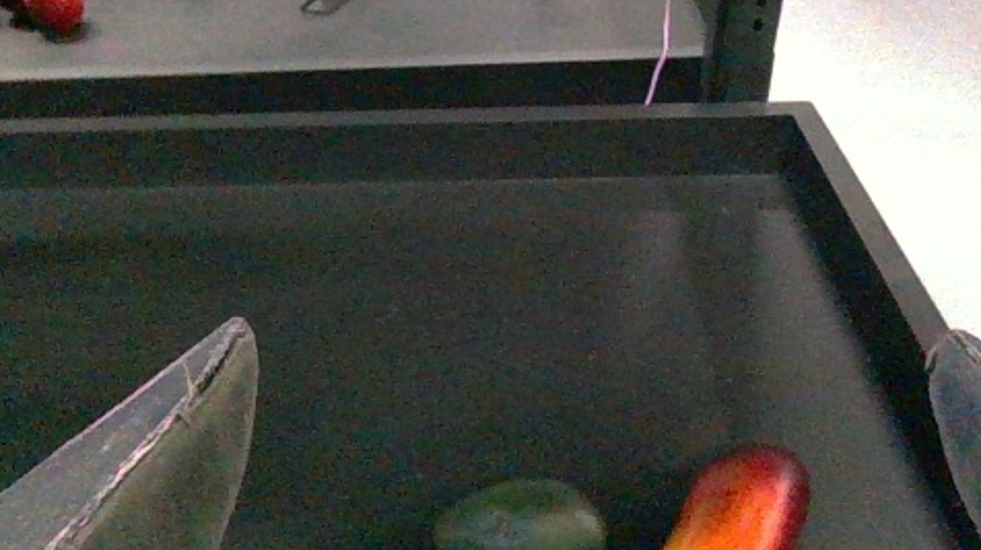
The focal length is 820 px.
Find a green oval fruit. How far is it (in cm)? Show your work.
Location: (522, 532)
Opposite edges: (433, 534), (604, 534)
Apparent span = 604 - 433 = 171 px
Actual span ≈ 10.1 cm
Distance = focal length × actual span / apparent span = 820 × 10.1 / 171 = 48.4 cm
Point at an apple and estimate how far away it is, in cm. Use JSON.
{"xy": [56, 5], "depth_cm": 112.1}
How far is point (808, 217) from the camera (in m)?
0.761
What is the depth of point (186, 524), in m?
0.082
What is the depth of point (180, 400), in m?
0.080
